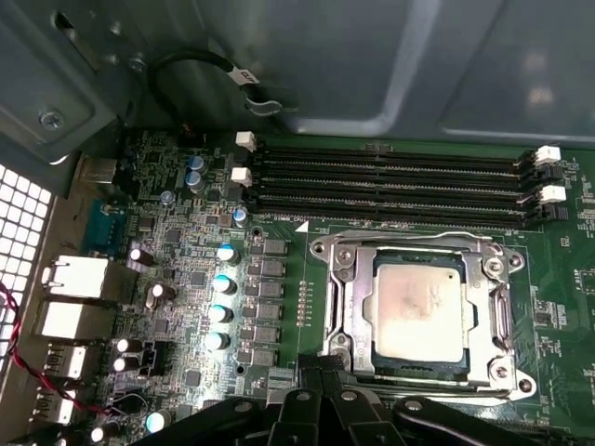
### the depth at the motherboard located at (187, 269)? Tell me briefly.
Around 18.4 cm.

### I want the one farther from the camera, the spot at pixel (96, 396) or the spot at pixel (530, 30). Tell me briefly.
The spot at pixel (96, 396).

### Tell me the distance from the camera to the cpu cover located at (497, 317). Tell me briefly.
The cpu cover located at (497, 317) sits about 16.4 cm away.

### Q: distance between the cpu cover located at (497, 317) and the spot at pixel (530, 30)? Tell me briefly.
About 11.6 cm apart.

